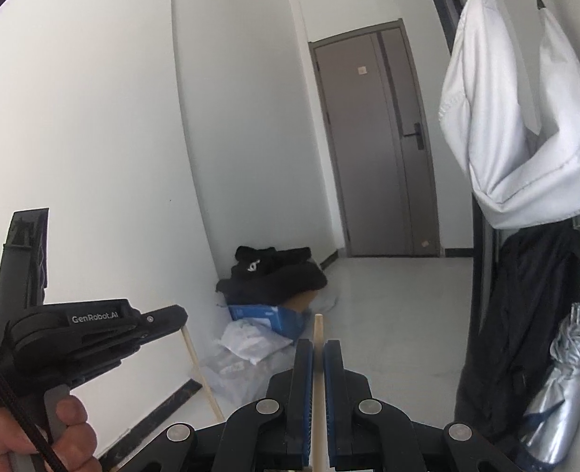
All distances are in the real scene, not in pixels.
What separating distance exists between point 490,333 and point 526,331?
49mm

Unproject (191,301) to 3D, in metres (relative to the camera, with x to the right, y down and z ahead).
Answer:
(-0.454, 0.285, 1.257)

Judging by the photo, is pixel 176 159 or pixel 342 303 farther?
pixel 342 303

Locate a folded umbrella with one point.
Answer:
[561, 403]

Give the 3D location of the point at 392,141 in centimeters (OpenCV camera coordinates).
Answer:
(80.3, -77.8, 215.6)

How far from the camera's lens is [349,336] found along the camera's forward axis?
55.70 inches

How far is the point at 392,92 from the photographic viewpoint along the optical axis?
2032 mm

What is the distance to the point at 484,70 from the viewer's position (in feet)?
0.781

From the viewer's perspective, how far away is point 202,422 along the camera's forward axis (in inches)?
38.34

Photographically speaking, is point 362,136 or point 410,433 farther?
point 362,136

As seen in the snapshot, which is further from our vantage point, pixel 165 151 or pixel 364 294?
pixel 364 294

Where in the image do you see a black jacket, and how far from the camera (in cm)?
(519, 332), 24.5 cm

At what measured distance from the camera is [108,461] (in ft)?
2.349

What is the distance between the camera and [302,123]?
2.230 metres

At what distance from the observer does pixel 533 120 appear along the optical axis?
0.785 ft

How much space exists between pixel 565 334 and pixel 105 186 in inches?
51.01

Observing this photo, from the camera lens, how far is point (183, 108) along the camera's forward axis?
4.200 ft

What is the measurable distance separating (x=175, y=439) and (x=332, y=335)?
1487 millimetres

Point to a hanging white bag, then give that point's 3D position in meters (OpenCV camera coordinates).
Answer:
(523, 120), at (0.266, -0.149, 0.240)

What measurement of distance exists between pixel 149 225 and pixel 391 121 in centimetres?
191.1
